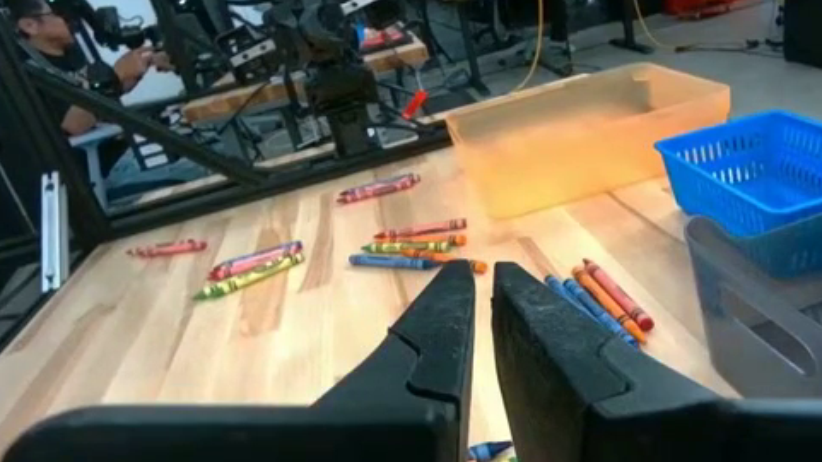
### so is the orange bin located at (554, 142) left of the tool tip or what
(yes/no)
No

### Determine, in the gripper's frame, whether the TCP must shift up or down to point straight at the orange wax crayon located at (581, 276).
Down

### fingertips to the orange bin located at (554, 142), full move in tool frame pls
89 mm to the right / 72 mm down / 384 mm forward

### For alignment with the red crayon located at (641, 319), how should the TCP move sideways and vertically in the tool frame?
112 mm to the right / 133 mm down

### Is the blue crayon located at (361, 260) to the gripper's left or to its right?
Left

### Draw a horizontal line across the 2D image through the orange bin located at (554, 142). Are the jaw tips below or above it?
Below

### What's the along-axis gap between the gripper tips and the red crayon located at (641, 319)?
197 mm

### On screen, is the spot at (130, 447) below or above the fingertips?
Below

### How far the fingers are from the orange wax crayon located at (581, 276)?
306 mm

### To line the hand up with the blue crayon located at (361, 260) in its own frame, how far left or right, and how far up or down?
83 mm to the left / 175 mm down

